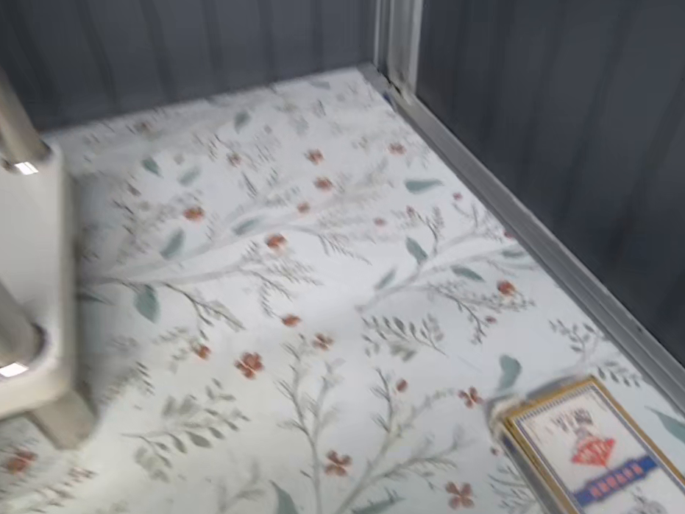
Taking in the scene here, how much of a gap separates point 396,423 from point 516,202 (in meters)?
0.223

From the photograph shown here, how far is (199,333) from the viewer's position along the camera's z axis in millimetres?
312

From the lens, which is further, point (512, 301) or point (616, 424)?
point (512, 301)

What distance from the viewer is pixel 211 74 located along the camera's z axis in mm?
541

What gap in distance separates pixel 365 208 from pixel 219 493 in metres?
0.231

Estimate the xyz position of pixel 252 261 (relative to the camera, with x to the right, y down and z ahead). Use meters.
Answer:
(-0.065, 0.004, 0.357)

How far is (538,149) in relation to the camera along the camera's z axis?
16.49 inches

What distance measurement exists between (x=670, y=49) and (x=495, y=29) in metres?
0.166

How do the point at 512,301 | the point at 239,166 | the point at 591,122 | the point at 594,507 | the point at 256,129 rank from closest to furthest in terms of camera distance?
the point at 594,507, the point at 512,301, the point at 591,122, the point at 239,166, the point at 256,129

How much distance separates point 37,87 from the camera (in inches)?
19.18

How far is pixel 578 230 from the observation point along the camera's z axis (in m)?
0.391

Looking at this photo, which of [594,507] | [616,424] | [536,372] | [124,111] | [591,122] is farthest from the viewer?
[124,111]

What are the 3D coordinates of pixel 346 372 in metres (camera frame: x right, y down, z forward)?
(0.002, 0.065, 0.291)

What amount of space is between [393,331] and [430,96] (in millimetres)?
321

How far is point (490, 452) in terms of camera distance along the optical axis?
9.95 inches

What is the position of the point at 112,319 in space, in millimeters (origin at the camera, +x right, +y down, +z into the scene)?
(-150, 39, 320)

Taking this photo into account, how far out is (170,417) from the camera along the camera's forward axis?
0.886 ft

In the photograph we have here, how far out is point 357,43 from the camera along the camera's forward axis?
58.3 centimetres

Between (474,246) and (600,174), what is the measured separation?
100 mm

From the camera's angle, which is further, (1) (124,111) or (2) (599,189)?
(1) (124,111)

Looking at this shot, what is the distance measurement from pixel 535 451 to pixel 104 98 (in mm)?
494

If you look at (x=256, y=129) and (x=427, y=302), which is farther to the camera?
(x=256, y=129)

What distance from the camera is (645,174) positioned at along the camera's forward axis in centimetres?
33.2
